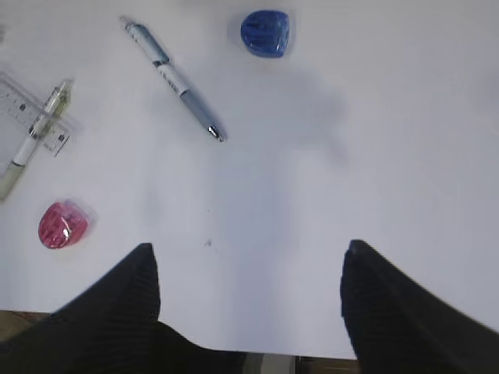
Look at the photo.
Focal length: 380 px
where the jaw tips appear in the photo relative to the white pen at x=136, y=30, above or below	below
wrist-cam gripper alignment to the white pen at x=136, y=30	left by 10 centimetres, then up by 5 centimetres
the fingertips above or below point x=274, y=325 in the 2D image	above
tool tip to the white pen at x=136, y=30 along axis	28 centimetres
